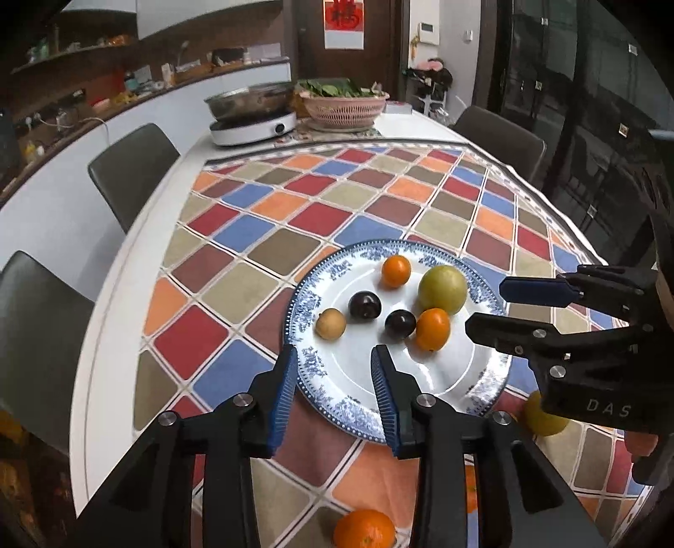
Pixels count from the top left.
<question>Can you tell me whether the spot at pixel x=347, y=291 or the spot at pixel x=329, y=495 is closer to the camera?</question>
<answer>The spot at pixel x=329, y=495</answer>
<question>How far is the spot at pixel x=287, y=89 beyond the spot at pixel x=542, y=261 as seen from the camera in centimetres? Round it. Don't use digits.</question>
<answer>Twenty centimetres</answer>
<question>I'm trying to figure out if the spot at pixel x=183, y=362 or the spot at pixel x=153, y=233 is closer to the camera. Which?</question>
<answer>The spot at pixel x=183, y=362</answer>
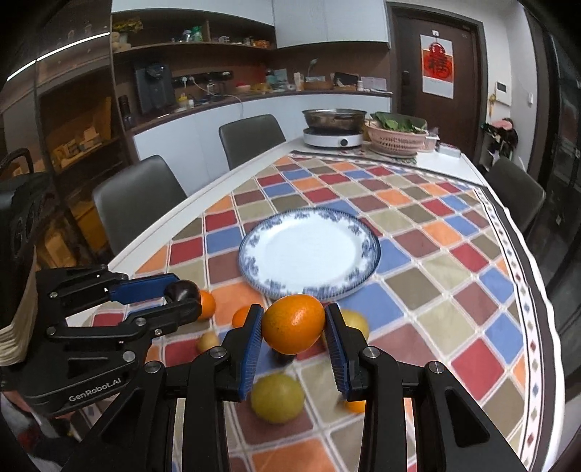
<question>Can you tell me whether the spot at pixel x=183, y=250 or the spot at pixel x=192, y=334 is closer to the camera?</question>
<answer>The spot at pixel x=192, y=334</answer>
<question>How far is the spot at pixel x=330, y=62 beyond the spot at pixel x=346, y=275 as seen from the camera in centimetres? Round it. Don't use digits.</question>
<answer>One hundred twenty-seven centimetres</answer>
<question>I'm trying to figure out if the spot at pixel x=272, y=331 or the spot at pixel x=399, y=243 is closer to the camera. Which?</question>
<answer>The spot at pixel x=272, y=331</answer>
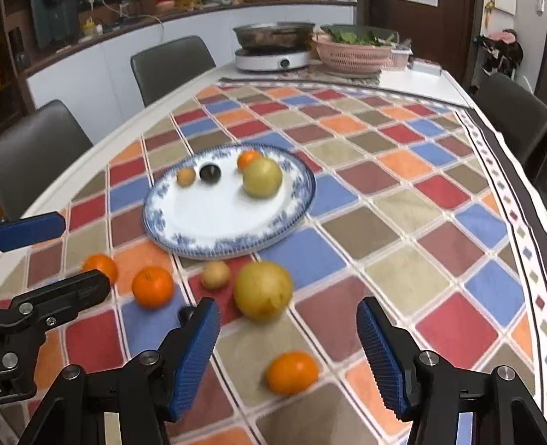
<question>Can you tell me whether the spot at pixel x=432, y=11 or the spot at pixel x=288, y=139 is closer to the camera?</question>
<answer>The spot at pixel x=288, y=139</answer>
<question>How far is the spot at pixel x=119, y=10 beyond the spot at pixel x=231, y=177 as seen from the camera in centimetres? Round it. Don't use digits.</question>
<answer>Seventy-four centimetres</answer>
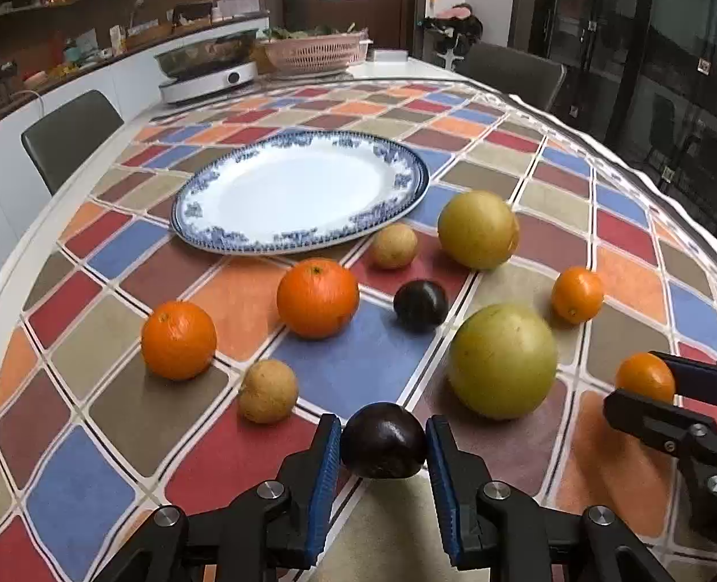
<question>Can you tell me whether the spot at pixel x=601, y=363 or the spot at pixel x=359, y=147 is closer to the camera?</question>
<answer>The spot at pixel x=601, y=363</answer>
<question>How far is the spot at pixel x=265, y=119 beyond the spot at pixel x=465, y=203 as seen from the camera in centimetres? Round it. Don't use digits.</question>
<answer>Twenty-eight centimetres</answer>
